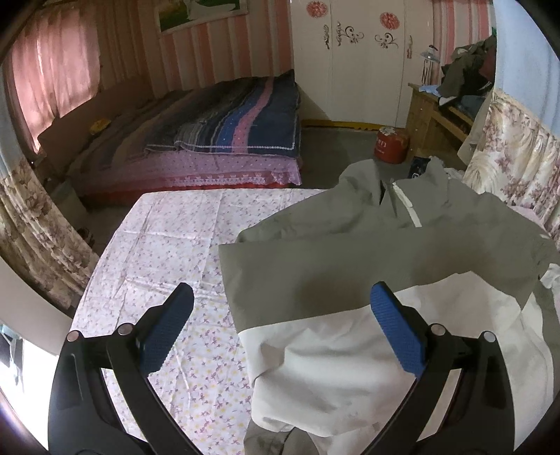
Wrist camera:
Q1. Where along the depth axis is the large grey jacket at x=385, y=252, counting from the camera, in cm? A rough figure will do.
A1. 21

Q2. how far apart pixel x=224, y=83 and the large grey jacket at x=385, y=252
Use cm. A rough figure will do.
A2. 277

Q3. Straight-line distance, the red can at x=390, y=145 to pixel x=403, y=98, in cm? A rough figure will do.
A3. 89

Q4. Which lies at a shorter distance from the camera: the striped quilt at x=230, y=122 or the red can at x=390, y=145?
A4. striped quilt

Q5. So how far is the white wardrobe at x=350, y=63 from the wooden desk at x=434, y=116, in cm? A rough figure will do.
A5. 110

